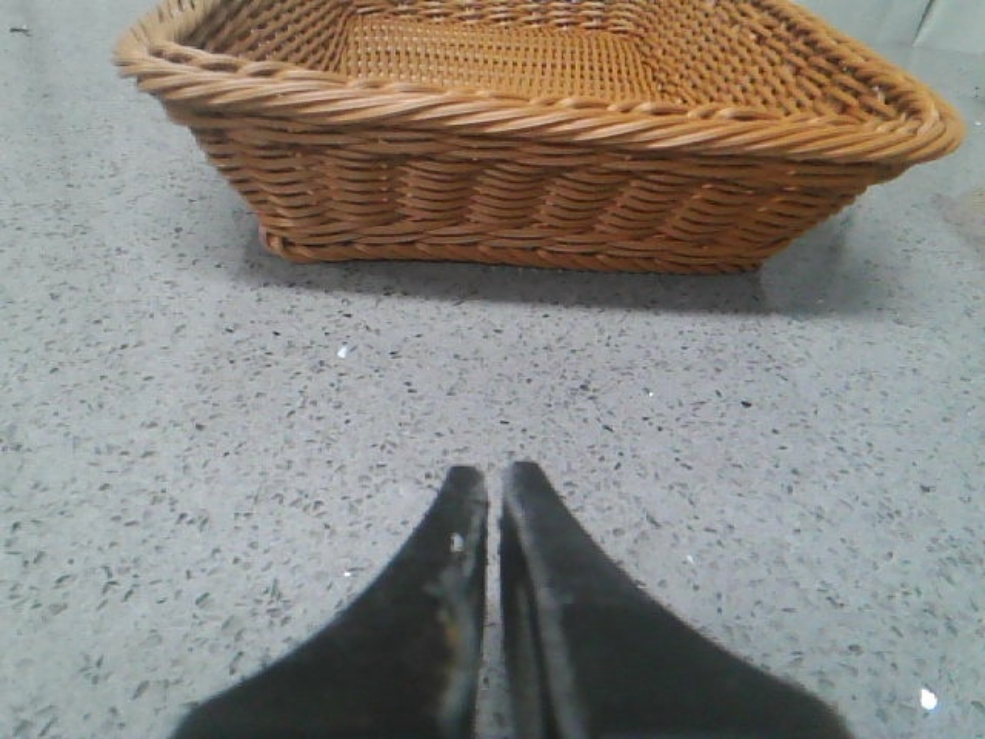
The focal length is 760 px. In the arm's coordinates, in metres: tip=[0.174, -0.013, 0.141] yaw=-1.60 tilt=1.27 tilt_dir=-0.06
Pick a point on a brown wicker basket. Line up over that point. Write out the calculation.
Brown wicker basket: at (525, 187)
Where the gripper would land: (463, 682)
Error right in the image ~ 0.010 m
Error up in the image ~ 0.132 m
Image right, in the arm's axes = (cos(yaw), sin(yaw)) = (cos(-1.60), sin(-1.60)) = (-0.029, -1.000)
Image up, in the arm's axes = (-sin(yaw), cos(yaw)) = (1.000, -0.029)
Move = error right * image right + error up * image up = 0.010 * (-0.029, -1.000) + 0.132 * (1.000, -0.029) = (0.132, -0.014) m
Goal = tip + move = (0.174, -0.013) + (0.132, -0.014) = (0.306, -0.027) m
Length of the move = sqrt(0.132**2 + (-0.014)**2) = 0.133 m
Lined up before moving (within 0.02 m)? 0.133 >= 0.02, so no
